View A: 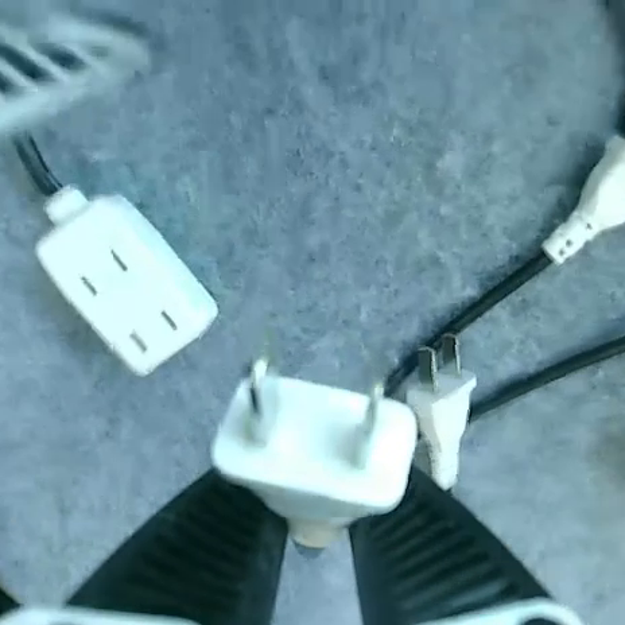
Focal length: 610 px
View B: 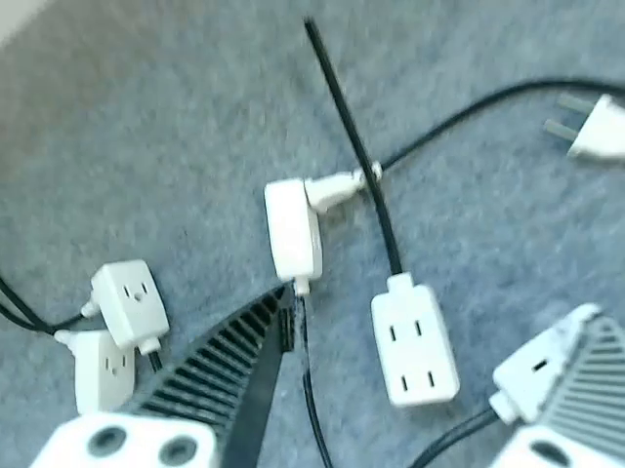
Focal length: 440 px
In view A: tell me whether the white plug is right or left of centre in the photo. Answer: left
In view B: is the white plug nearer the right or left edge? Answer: right
